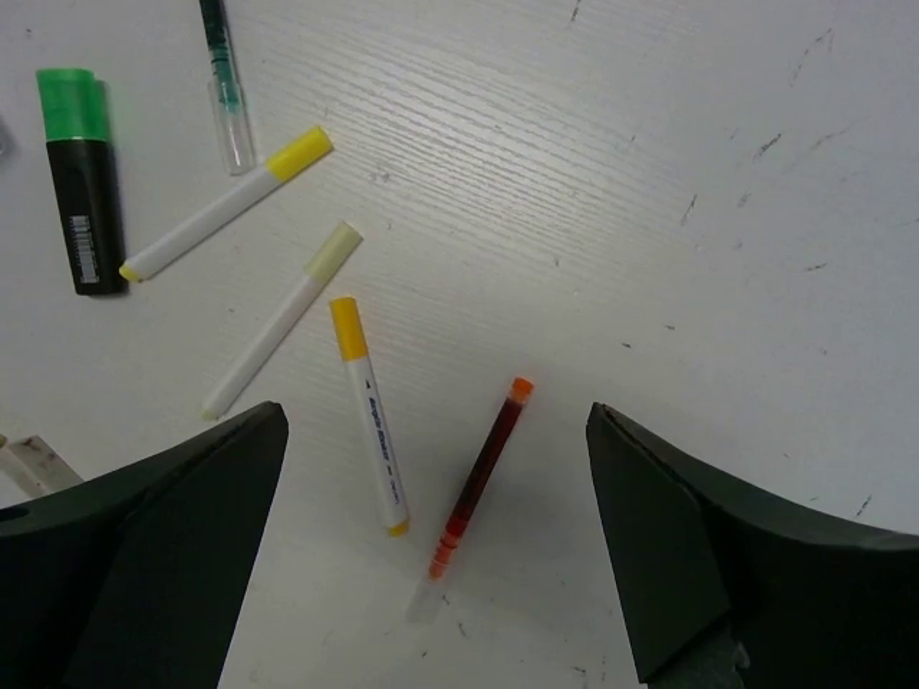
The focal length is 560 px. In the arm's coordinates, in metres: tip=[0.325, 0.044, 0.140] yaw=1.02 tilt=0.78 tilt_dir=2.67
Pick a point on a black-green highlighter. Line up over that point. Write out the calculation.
Black-green highlighter: pixel (81, 158)
Spot straight below the gripper: (467, 358)
Error right in the image ~ -0.183 m
Error up in the image ~ 0.093 m
Image right, in the arm's axes = (cos(yaw), sin(yaw)) = (cos(1.02), sin(1.02)) = (0.523, 0.852)
Image up, in the arm's axes = (-sin(yaw), cos(yaw)) = (-0.852, 0.523)
Move = error right * image right + error up * image up = -0.183 * (0.523, 0.852) + 0.093 * (-0.852, 0.523) = (-0.175, -0.107) m
New position = tip + move = (0.325, 0.044) + (-0.175, -0.107) = (0.150, -0.063) m
Distance to move = sqrt((-0.175)**2 + (-0.107)**2) = 0.205 m
Already lined up (within 0.02 m)? 0.205 >= 0.02, so no
